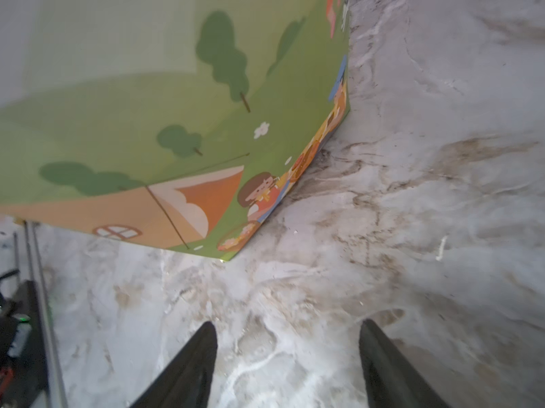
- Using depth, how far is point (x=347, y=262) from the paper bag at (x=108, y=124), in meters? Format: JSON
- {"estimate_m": 0.161}
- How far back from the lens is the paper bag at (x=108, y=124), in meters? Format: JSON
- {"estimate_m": 0.084}
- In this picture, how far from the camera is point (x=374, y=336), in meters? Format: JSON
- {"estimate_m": 0.079}
